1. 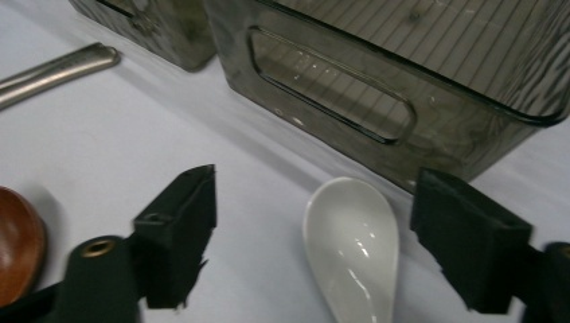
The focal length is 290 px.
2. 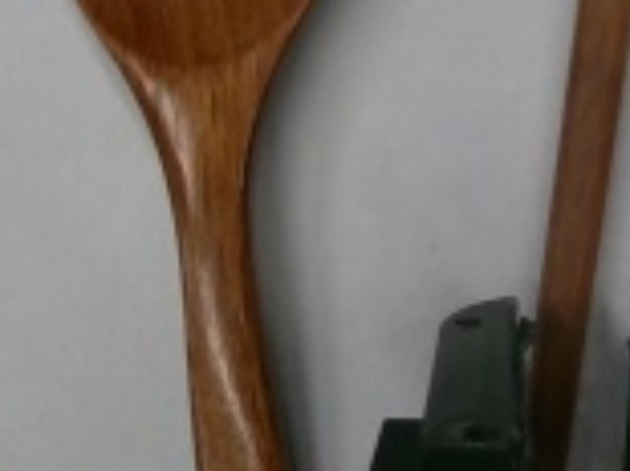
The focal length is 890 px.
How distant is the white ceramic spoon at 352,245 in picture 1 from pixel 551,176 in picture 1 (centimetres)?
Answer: Around 11.4 centimetres.
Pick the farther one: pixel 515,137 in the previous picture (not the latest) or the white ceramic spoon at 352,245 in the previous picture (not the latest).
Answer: The white ceramic spoon at 352,245 in the previous picture (not the latest) is farther.
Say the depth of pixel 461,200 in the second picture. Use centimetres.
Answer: 11.2 centimetres or so.
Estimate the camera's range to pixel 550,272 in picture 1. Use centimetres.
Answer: 5.7 centimetres from the camera.
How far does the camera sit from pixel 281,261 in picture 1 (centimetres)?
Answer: The depth is 14.2 centimetres.
